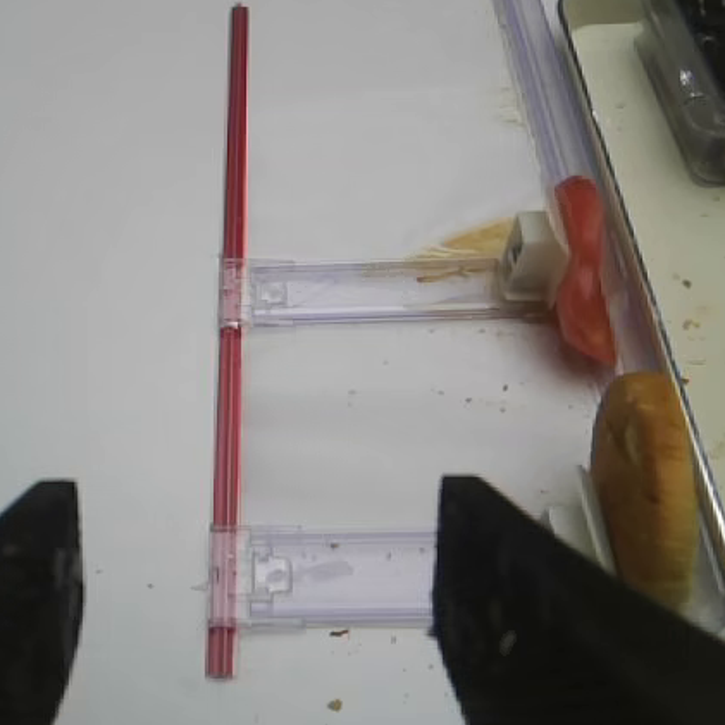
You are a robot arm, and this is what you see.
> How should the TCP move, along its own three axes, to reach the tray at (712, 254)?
right by 22.0 centimetres, down by 3.8 centimetres, forward by 28.7 centimetres
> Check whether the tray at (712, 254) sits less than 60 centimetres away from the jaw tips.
yes
